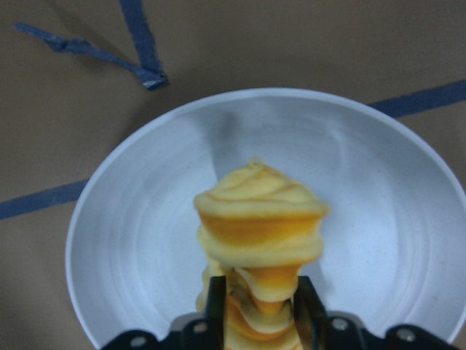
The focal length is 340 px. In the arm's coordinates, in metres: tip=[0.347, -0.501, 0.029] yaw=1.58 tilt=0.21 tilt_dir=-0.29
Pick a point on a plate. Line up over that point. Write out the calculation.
Plate: pixel (389, 269)
Spot straight below the gripper: (259, 297)
Gap right in the picture ≈ 0.072 m
Gap up in the picture ≈ -0.005 m, after correcting for the viewing angle (in raw pixels, the point is above the landing spot)
Picture right, in the arm's axes = (cos(yaw), sin(yaw)) = (cos(1.58), sin(1.58)) = (-0.009, 1.000)
Picture up, in the arm's axes = (-sin(yaw), cos(yaw)) = (-1.000, -0.009)
Move = gap right · picture right + gap up · picture up = 0.072 · (-0.009, 1.000) + (-0.005) · (-1.000, -0.009) = (0.004, 0.072) m
Goal = tip + move = (0.347, -0.501) + (0.004, 0.072) = (0.351, -0.429) m
Length of the move = √(0.004² + 0.072²) = 0.072 m
Lined up before the move (within 0.02 m)? 0.072 ≥ 0.02, so no
